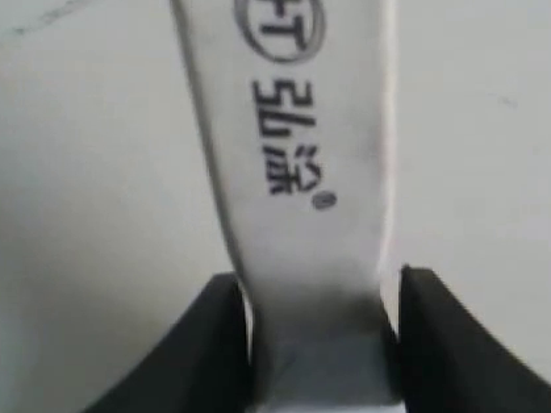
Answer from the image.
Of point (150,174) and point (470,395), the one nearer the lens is point (470,395).
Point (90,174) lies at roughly 15.8 cm from the camera.
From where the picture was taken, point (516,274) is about 17.2 cm away.
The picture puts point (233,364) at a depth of 9.8 cm.
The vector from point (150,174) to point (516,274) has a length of 9.9 cm.
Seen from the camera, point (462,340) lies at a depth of 8.7 cm.
